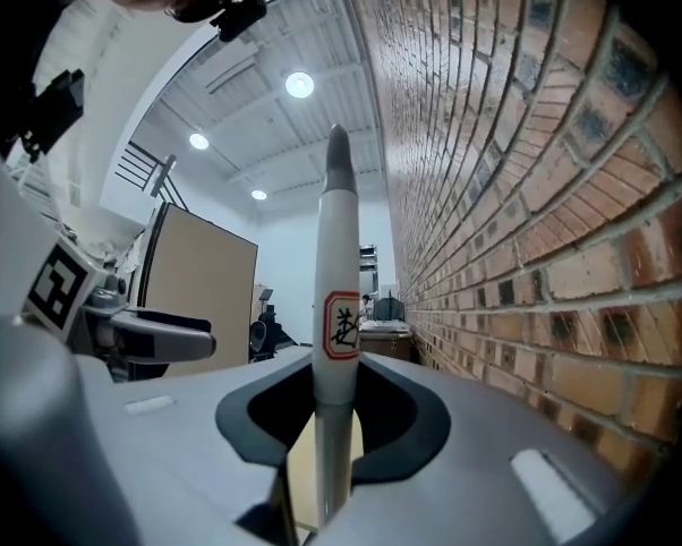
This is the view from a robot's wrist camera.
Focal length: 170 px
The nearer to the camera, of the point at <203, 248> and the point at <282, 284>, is the point at <203, 248>.
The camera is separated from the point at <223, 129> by 3.2 metres.
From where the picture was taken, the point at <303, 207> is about 6.0 metres away.
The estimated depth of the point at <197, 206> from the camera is 4.1 metres.
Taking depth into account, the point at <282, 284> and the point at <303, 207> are 2.9 metres apart.
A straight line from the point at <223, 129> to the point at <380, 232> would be 5.4 metres long.
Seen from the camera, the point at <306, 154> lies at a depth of 4.5 metres.
